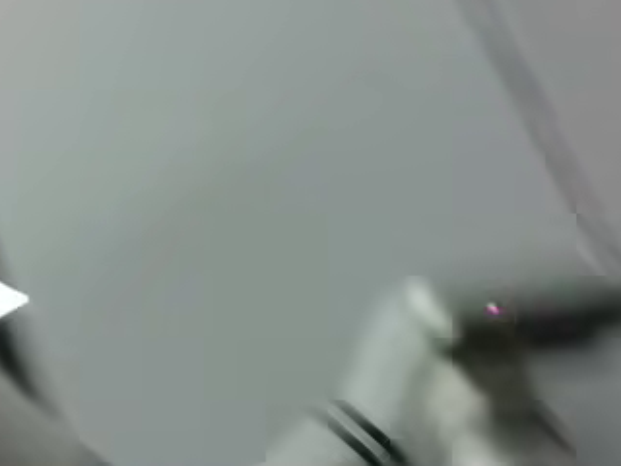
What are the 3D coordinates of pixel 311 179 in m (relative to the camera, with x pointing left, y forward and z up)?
(-0.001, 0.834, 0.038)

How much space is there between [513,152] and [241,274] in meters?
0.20

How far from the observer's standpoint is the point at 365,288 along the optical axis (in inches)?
31.69

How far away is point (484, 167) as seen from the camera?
2.611 feet

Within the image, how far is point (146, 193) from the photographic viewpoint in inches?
34.64

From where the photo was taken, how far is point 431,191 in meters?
0.81

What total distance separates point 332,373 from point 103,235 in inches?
8.47

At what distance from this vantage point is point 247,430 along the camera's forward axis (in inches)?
31.91

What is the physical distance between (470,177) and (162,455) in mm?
289

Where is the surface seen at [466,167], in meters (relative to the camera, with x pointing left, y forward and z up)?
(-0.104, 0.800, 0.043)

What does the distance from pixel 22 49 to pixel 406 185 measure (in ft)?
1.15

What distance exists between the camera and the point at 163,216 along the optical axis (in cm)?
87.0

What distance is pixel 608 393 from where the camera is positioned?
0.74 meters

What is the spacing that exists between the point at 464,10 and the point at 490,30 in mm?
22

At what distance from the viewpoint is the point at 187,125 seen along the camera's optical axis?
878 mm

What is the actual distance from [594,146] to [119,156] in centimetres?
34.7

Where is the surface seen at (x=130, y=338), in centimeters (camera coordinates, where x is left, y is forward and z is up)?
(13.2, 85.8, -7.8)

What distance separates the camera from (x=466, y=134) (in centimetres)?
80.4
